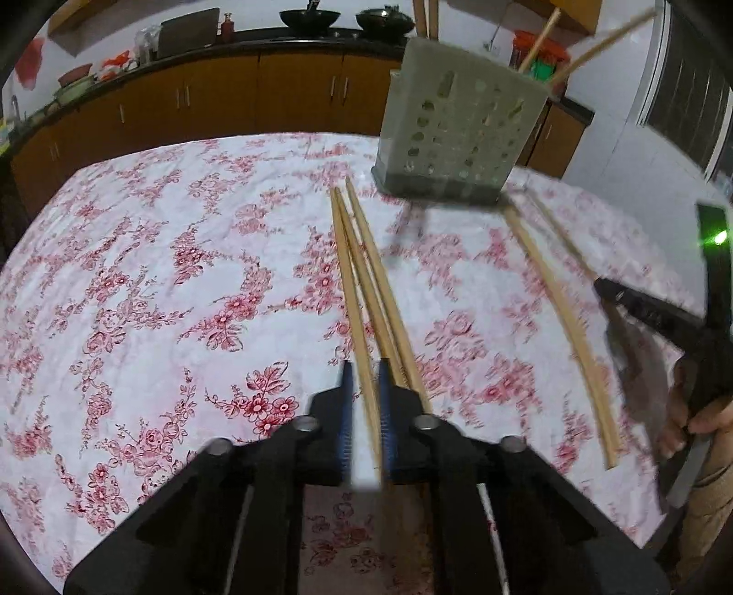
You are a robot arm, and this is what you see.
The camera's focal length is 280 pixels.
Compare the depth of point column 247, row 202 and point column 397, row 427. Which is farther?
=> point column 247, row 202
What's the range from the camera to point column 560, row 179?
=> It's about 151.0 centimetres away.
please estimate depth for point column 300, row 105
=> Somewhere near 107.4 centimetres.
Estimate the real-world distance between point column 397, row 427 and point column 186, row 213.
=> Estimated: 21.9 centimetres.
